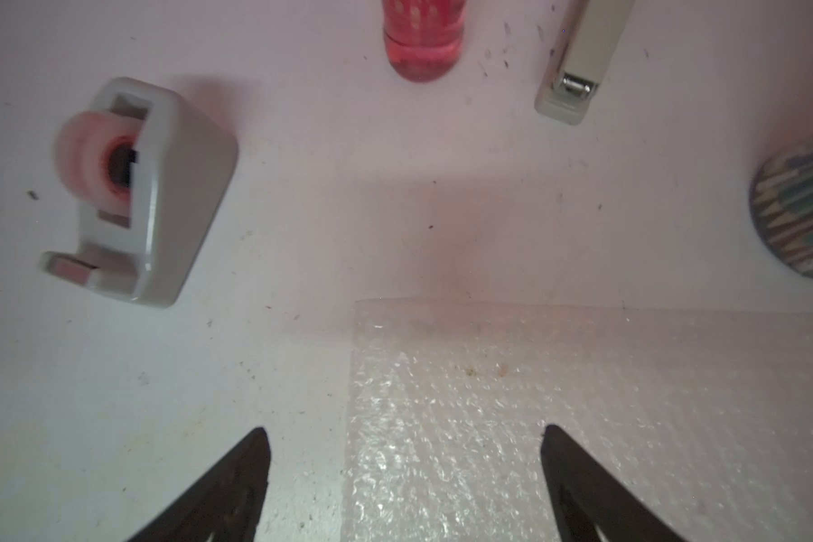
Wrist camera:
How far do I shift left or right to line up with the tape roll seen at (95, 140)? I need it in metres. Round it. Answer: left 0.17
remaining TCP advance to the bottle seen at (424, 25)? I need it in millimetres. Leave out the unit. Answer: 159
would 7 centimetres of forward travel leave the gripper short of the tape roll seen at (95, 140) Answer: yes
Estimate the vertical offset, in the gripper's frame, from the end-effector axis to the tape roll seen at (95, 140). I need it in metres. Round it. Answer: up 0.07
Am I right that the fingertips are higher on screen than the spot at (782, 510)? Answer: yes
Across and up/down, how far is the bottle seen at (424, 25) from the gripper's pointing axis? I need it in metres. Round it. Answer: right 0.01, up 0.13
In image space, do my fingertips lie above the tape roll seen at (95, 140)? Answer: no
